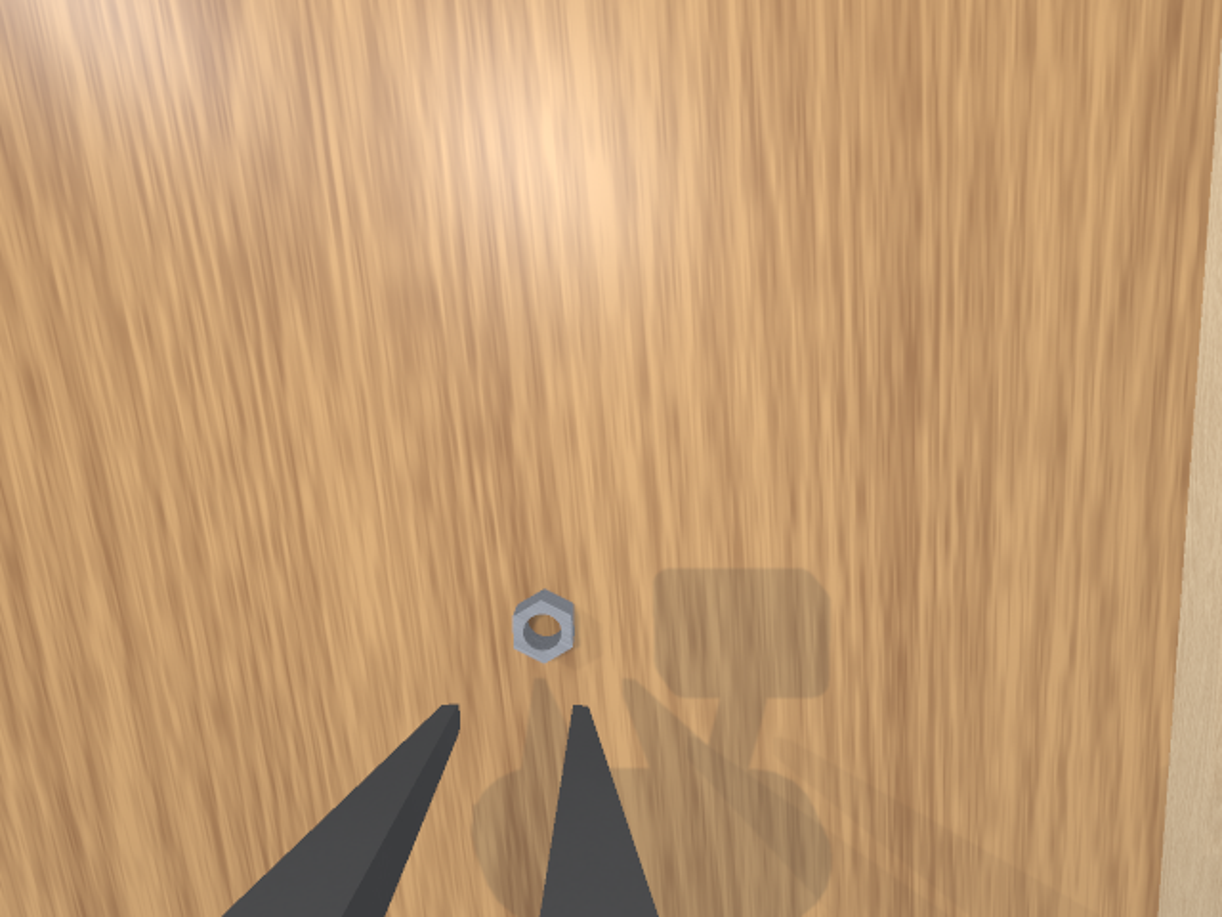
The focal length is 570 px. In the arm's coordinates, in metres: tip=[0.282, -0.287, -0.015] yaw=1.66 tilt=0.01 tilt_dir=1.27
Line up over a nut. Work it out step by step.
Nut: at (537, 640)
Going straight down, the gripper lands at: (548, 604)
Offset right in the image ≈ -0.003 m
Offset up in the image ≈ -0.011 m
Image right, in the arm's axes = (cos(yaw), sin(yaw)) = (cos(1.66), sin(1.66)) = (-0.089, 0.996)
Image up, in the arm's axes = (-sin(yaw), cos(yaw)) = (-0.996, -0.089)
Move = offset right · image right + offset up · image up = -0.003 · (-0.089, 0.996) + (-0.011) · (-0.996, -0.089) = (0.011, -0.002) m
New position = tip + move = (0.282, -0.287) + (0.011, -0.002) = (0.293, -0.289) m
Length of the move = √(0.011² + (-0.002)²) = 0.011 m
Lined up before moving (within 0.02 m)? 0.011 < 0.02, so yes
